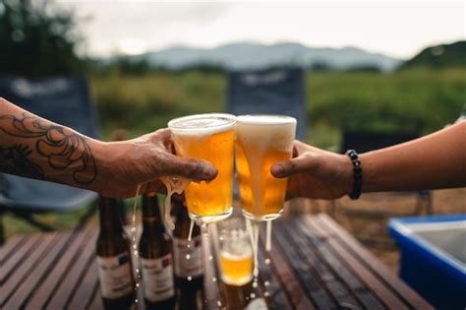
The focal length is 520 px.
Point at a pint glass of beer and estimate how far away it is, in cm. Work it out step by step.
Location: (212, 151)
Endpoints: (203, 114), (213, 220)
Apparent span = √((213 - 203)² + (220 - 114)²) = 106 px
Physical span ≈ 14.4 cm
Distance = focal length · physical span / apparent span = 520 · 14.4 / 106 = 70.6 cm
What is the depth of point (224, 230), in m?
0.865
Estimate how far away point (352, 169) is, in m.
0.843
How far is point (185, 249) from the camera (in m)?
0.821
